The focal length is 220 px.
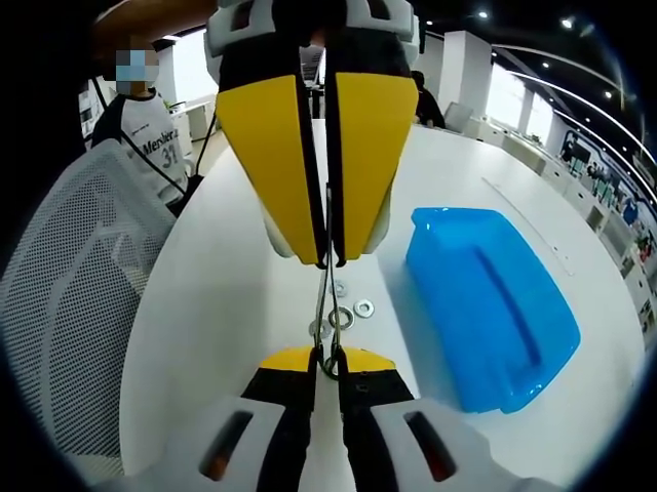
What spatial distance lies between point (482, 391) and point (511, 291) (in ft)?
0.422

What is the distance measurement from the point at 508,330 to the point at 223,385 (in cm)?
23.3

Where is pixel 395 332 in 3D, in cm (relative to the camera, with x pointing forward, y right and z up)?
(14.7, 4.7, -6.0)

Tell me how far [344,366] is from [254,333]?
83 mm

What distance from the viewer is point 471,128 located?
7.913 feet

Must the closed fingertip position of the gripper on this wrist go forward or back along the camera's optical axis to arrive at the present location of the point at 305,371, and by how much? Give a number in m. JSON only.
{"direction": "back", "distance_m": 0.047}

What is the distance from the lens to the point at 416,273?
176 mm

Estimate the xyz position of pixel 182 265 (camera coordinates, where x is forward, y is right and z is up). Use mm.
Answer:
(181, -149, -16)

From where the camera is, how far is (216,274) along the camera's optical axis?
178mm

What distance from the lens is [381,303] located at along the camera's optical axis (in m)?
0.164

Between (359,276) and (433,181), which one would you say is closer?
(359,276)

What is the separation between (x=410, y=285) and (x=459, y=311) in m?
0.062

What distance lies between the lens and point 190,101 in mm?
2838

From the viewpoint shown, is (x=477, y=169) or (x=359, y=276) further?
(x=477, y=169)

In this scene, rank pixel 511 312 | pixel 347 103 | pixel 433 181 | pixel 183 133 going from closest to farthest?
pixel 347 103, pixel 511 312, pixel 433 181, pixel 183 133

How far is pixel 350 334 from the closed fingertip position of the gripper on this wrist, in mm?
22

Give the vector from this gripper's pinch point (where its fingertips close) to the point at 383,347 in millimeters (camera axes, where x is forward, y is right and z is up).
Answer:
(12, 32, -6)

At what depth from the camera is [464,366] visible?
10.6cm

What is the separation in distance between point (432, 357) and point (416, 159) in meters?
0.398

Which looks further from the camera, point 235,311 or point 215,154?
point 215,154

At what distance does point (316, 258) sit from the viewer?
5.3 cm

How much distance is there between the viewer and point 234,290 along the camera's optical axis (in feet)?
0.547

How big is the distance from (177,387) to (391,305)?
177 mm

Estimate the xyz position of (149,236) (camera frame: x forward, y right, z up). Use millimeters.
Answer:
(200, -225, 18)

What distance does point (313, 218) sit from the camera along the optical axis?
0.163 feet

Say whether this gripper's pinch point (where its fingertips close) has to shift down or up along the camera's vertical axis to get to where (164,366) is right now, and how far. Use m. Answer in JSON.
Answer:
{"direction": "down", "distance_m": 0.026}

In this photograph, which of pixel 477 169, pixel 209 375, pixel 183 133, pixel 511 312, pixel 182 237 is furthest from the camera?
pixel 183 133
